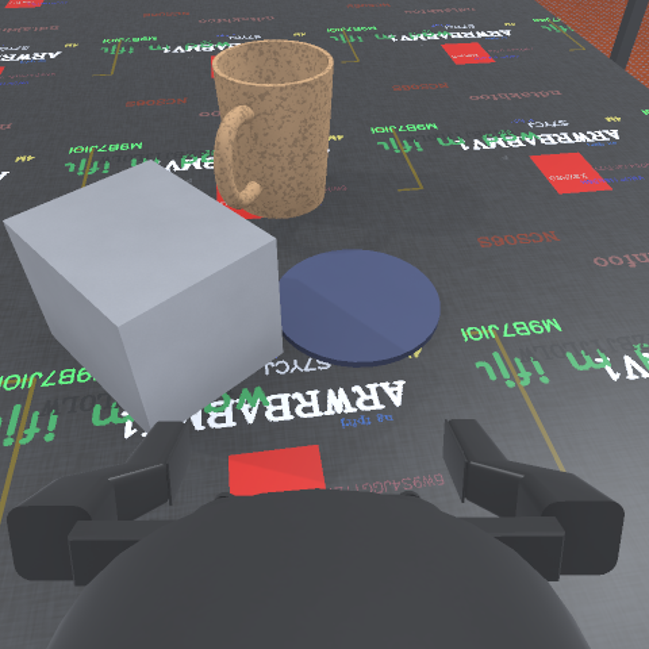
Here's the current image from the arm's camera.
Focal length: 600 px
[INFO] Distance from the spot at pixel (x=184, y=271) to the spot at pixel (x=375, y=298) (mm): 122 mm
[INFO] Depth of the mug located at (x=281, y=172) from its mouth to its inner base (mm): 86 mm
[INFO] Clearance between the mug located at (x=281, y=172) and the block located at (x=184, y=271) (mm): 34 mm
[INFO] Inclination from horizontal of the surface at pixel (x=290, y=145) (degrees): 87°
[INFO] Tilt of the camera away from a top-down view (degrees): 46°
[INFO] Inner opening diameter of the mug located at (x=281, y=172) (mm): 65 mm
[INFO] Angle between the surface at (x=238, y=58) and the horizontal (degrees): 88°
